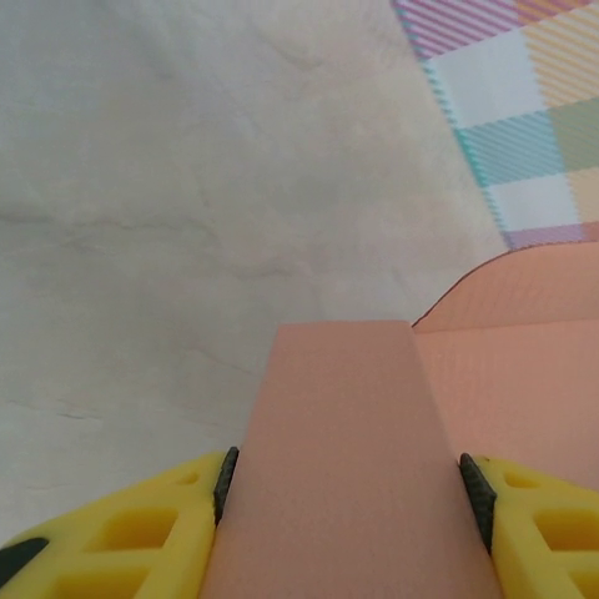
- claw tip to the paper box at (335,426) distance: 13 mm
